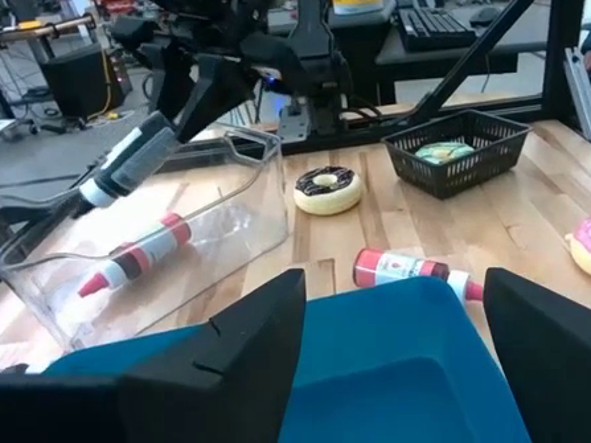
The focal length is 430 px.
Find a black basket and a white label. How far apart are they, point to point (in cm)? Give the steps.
Black basket: at (476, 167), depth: about 50.4 cm
White label: at (397, 266), depth: about 35.4 cm
Offset across the image: about 14.4 cm
Depth offset = 50.4 - 35.4 = 15.0 cm
Straight-line distance = sqrt(offset across the image^2 + depth offset^2) = sqrt(14.4^2 + 15.0^2) = 20.8 cm
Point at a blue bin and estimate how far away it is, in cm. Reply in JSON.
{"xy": [399, 382], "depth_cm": 29.5}
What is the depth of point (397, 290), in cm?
28.7
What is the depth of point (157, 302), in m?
0.380
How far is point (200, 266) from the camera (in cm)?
39.7
